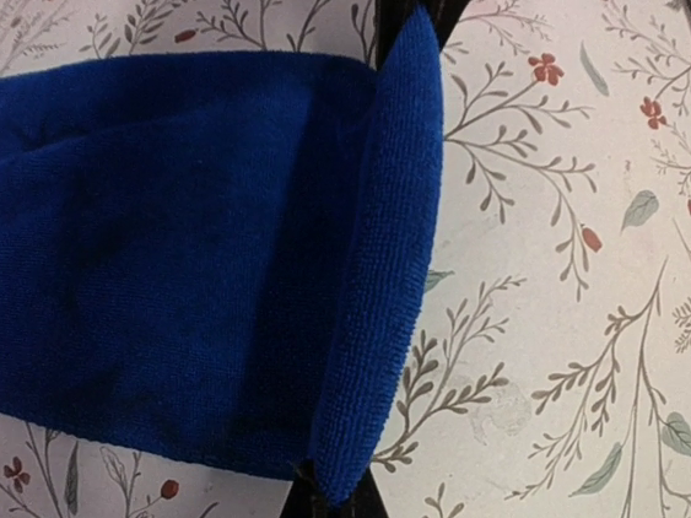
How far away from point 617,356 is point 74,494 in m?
0.21

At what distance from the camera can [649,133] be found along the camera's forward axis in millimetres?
156

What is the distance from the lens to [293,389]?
0.393 feet

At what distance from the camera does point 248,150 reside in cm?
13.4

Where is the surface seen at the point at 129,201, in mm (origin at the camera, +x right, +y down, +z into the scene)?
(-72, -19, 127)

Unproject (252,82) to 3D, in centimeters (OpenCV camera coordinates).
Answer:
(-3.3, -6.3, 13.9)

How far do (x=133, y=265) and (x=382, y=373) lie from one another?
8.7cm

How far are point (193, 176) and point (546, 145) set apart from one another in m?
0.13

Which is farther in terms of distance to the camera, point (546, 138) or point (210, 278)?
point (546, 138)

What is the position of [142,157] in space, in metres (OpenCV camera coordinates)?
(-0.069, -0.035, 0.130)

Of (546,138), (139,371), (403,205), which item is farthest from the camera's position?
(546,138)

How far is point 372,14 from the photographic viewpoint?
0.16 metres

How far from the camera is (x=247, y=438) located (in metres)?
0.12

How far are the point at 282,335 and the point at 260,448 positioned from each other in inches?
1.41

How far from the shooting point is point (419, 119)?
10.0 centimetres

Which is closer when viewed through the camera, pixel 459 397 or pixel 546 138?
pixel 459 397

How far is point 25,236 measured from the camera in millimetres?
120

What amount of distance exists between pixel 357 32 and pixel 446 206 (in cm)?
8.2

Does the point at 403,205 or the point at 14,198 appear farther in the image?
the point at 14,198

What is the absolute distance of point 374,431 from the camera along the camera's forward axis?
0.275ft

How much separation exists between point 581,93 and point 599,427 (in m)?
0.14

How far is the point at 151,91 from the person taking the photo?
135 mm

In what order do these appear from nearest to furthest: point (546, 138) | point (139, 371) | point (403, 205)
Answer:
point (403, 205)
point (139, 371)
point (546, 138)
